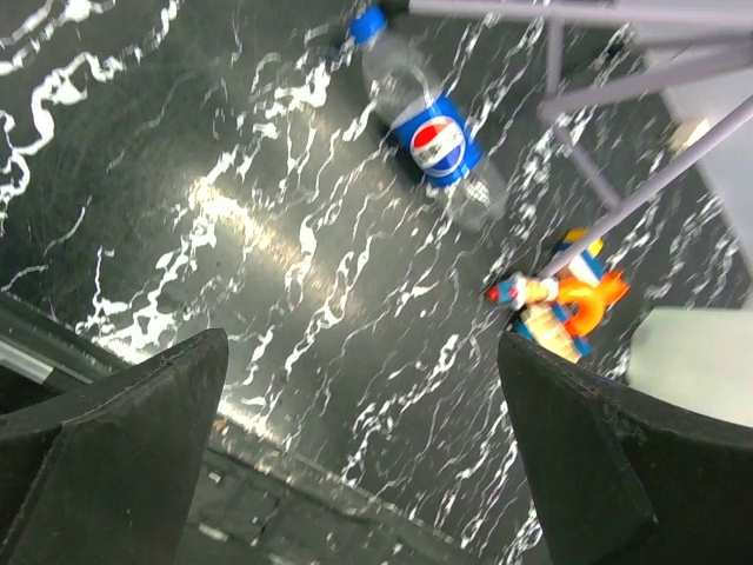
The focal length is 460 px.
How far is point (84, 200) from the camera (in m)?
0.346
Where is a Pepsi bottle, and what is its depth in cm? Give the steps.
Location: (425, 120)
Opposite edges: (396, 137), (451, 101)
Size in pixels = √((451 − 396)² + (137 − 101)²) = 66 px
True size ≈ 5.9 cm
Distance from the camera = focal length × true size ÷ size in pixels = 460 × 5.9 ÷ 66 = 41.1 cm
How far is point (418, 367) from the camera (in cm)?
51.8
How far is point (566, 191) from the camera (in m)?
0.603
